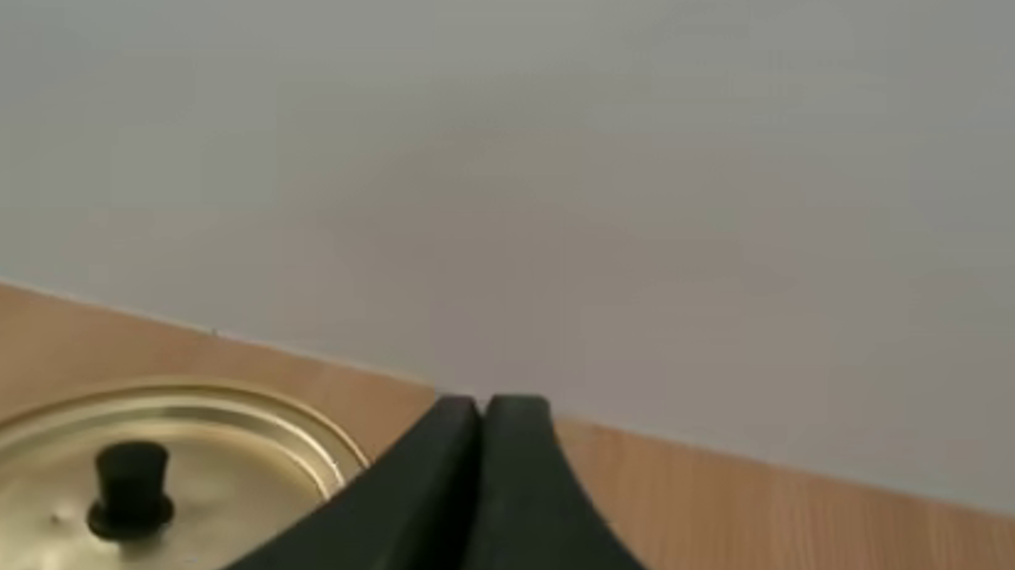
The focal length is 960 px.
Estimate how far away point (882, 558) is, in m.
0.47
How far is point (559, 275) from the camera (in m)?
0.53
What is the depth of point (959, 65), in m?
0.45
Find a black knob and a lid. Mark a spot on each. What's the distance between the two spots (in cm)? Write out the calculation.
Black knob: pixel (134, 507), depth ≈ 32.1 cm
Lid: pixel (80, 507), depth ≈ 33.0 cm
Offset across the image ≈ 2.4 cm
Depth offset = 33.0 - 32.1 = 0.9 cm
Total distance = √(offset across the image² + depth offset²) = √(2.4² + 0.9²) = 2.6 cm
